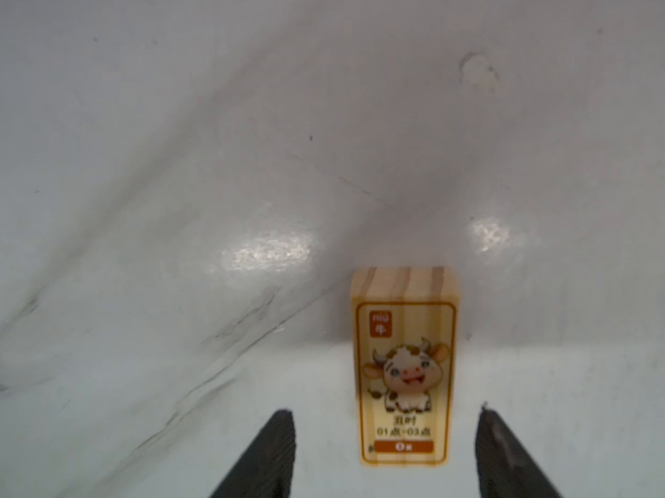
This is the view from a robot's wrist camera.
> the ox-printed wood block how wide
Tell me briefly.
Probably around 2.7 centimetres.
> Guess the length of the ox-printed wood block. Tell me briefly.
Around 6.0 centimetres, longest side.
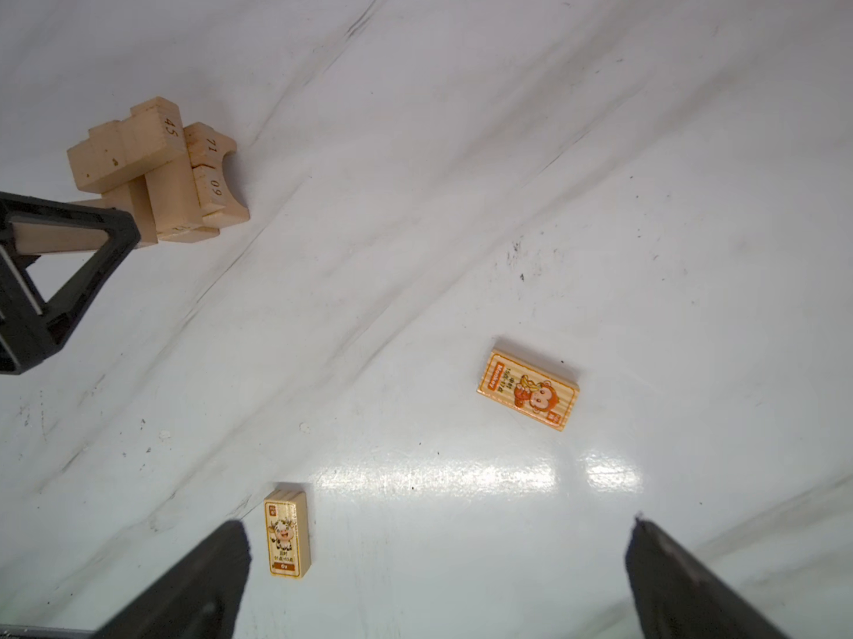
> Guess the length of the plain light-tan wood block at (x=129, y=146). Tell me briefly.
Around 7.7 centimetres, longest side.
